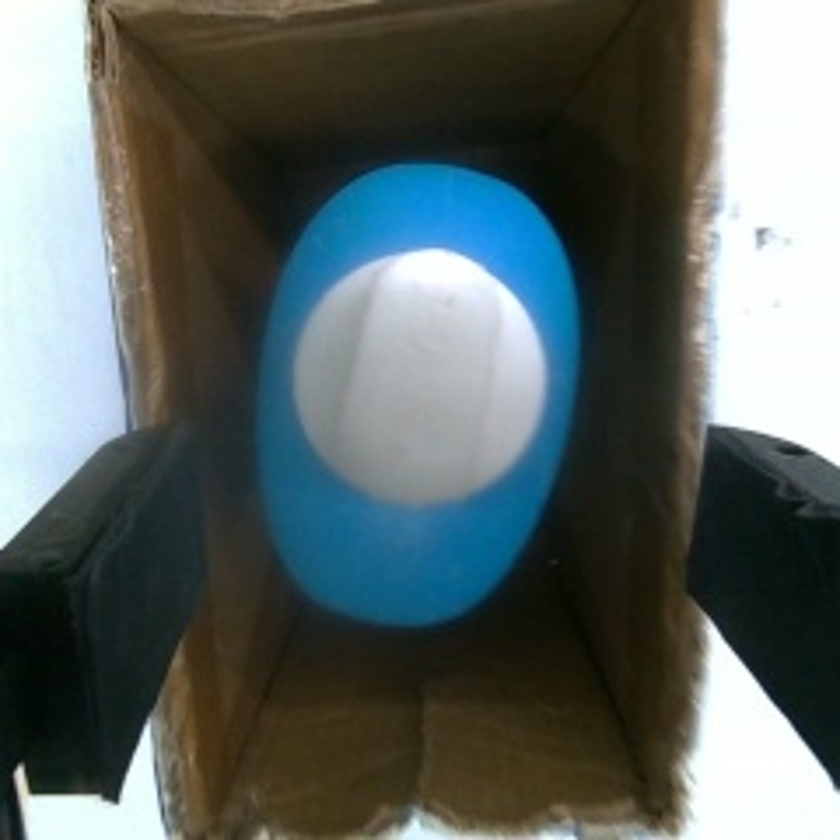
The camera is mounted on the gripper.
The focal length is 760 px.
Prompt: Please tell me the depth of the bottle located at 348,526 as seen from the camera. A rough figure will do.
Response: ~13 cm

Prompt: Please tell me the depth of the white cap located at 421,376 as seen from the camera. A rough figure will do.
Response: ~9 cm

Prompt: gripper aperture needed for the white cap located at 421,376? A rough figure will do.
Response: ~3 cm

